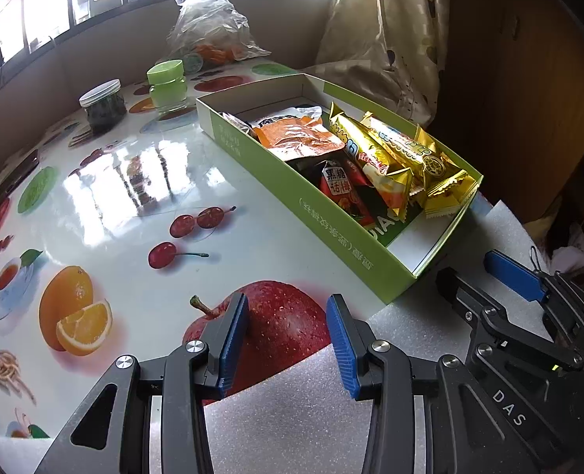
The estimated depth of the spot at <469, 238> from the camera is 16 cm.
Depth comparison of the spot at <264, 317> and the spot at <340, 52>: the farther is the spot at <340, 52>.
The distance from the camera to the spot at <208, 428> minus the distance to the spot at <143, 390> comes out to 2 cm.
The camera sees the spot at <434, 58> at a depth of 42 cm.
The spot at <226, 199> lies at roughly 17 cm from the camera.
